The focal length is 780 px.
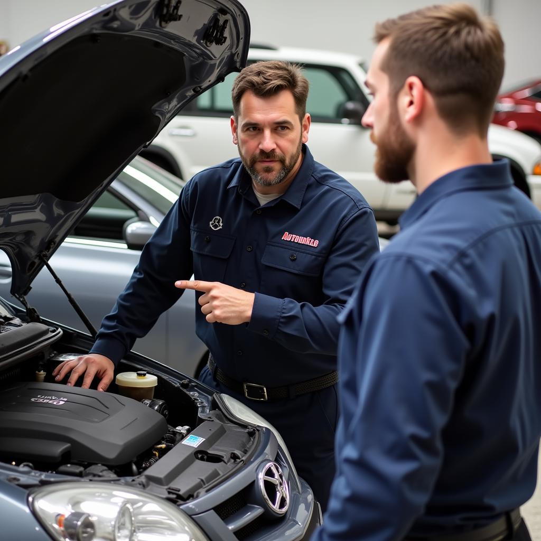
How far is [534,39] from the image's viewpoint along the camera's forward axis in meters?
13.7

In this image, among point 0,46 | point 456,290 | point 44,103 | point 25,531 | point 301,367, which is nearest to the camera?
point 456,290

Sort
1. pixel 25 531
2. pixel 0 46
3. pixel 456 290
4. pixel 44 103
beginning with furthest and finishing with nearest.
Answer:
pixel 0 46, pixel 44 103, pixel 25 531, pixel 456 290

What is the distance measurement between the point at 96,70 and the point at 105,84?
101mm

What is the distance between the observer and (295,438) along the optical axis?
2.47 metres

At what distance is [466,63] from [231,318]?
111 cm

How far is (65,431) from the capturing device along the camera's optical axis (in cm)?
193

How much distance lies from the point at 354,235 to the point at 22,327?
3.38 ft

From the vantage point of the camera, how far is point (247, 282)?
248cm

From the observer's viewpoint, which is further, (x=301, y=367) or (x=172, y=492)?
(x=301, y=367)

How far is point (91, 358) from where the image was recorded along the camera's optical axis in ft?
7.94

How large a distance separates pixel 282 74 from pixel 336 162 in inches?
198

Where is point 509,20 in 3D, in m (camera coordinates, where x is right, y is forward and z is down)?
(4.14, 13.55, -4.33)

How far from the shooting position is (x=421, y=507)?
1155 millimetres

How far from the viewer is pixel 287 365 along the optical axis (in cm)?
242

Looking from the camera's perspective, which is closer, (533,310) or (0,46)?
(533,310)

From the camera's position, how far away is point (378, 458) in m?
1.14

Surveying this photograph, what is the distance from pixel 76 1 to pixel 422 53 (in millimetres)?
12234

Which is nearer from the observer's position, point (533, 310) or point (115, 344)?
point (533, 310)

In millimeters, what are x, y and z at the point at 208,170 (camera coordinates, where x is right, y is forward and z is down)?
(-211, 2662, -341)

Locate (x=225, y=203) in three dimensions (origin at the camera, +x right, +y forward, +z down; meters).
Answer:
(-0.15, 2.57, -0.22)

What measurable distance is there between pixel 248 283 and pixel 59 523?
1067mm

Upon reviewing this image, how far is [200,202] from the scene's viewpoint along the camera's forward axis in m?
2.60
